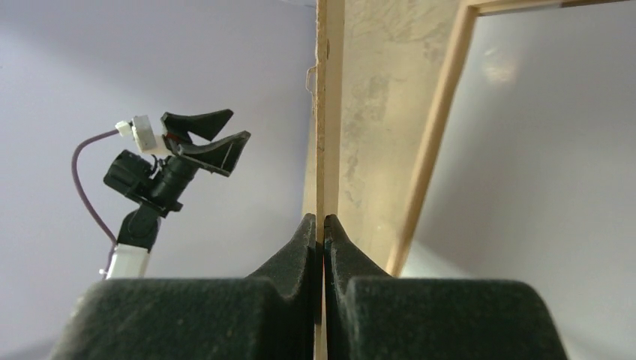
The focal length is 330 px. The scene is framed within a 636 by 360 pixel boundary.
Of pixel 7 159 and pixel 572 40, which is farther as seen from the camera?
pixel 7 159

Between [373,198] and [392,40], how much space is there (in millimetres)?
266

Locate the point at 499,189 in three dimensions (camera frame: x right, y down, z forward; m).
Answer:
(0.182, 0.004, 0.336)

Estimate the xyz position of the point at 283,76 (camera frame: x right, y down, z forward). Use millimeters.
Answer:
(-113, -300, 898)

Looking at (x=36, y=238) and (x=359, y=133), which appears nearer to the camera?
(x=359, y=133)

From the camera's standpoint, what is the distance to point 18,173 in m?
0.724

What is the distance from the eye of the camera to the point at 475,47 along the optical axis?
37.3 cm

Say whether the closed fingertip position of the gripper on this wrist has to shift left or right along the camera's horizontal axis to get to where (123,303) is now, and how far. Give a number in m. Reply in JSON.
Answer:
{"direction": "left", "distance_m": 0.019}

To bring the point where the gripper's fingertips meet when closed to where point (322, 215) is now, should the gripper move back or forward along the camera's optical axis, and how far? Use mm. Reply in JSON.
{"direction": "back", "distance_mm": 23}

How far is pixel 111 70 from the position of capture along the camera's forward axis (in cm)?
75.7

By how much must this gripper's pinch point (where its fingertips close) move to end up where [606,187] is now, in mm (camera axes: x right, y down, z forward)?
(219, -14, 98)

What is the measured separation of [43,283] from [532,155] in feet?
3.342

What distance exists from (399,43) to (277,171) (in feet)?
1.697

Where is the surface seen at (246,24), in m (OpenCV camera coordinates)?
(-0.204, -0.424, 0.850)

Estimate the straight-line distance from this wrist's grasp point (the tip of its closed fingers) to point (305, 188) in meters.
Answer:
0.785

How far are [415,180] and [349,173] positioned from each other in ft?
0.740

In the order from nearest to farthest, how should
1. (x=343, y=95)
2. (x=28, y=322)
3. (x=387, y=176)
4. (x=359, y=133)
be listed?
(x=387, y=176) → (x=359, y=133) → (x=343, y=95) → (x=28, y=322)

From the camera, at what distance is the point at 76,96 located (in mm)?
741

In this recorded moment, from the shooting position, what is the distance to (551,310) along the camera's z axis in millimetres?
281

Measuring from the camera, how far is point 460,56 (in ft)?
1.252

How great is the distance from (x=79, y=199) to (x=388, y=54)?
0.775m

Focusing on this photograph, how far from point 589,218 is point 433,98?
0.239 metres

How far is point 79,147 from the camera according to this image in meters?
0.731

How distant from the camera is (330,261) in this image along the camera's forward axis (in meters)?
0.092

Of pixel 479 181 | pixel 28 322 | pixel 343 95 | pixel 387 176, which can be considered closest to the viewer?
pixel 479 181

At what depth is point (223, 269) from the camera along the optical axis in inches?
35.98

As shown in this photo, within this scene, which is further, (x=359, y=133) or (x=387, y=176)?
(x=359, y=133)
